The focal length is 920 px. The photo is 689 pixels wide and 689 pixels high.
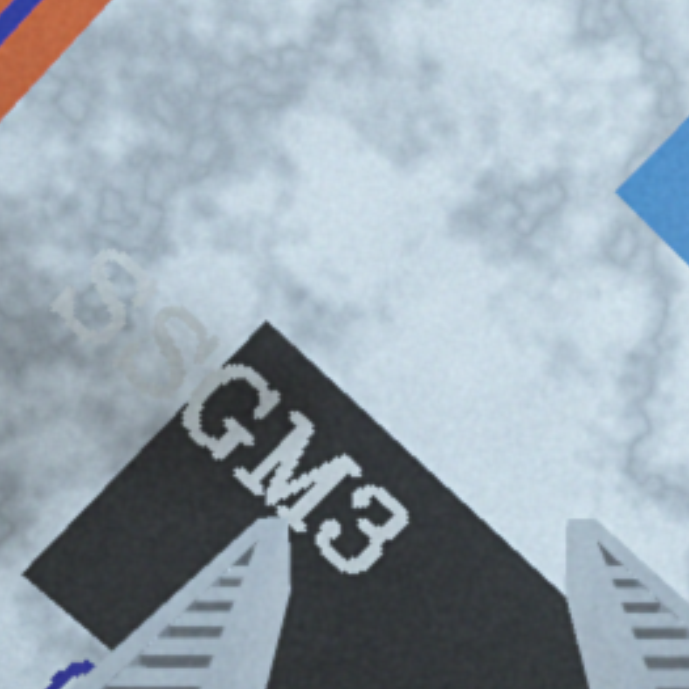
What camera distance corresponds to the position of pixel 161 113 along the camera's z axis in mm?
140

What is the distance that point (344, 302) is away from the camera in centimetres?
14.6

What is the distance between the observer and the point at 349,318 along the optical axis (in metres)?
0.146

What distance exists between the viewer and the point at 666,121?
0.137 metres

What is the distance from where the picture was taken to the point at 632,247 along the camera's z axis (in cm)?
14.2

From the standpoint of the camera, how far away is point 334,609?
15.8cm

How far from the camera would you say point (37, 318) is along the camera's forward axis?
0.149 metres

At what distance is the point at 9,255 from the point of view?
147mm

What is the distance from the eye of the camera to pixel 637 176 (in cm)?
13.9
